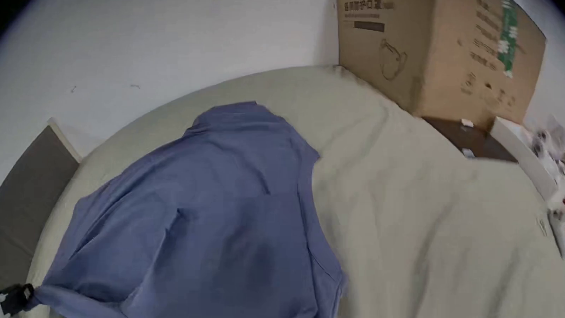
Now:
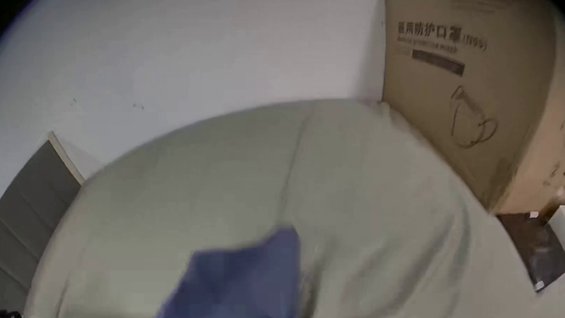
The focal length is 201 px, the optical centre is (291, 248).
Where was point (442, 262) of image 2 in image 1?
[360, 128]
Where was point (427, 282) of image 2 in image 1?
[347, 134]
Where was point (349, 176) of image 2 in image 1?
[299, 100]
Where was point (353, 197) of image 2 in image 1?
[299, 108]
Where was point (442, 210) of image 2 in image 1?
[365, 109]
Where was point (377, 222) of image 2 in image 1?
[314, 115]
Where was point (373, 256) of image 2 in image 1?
[309, 127]
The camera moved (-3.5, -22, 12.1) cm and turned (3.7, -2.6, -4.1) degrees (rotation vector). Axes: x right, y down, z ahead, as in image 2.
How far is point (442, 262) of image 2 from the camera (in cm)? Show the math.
In image 1: (360, 128)
Lens distortion: too large to triangulate
Depth by eye ≈ 21.8 cm
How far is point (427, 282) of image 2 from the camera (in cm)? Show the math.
In image 1: (347, 134)
Lens distortion: too large to triangulate
Depth by eye ≈ 20.8 cm
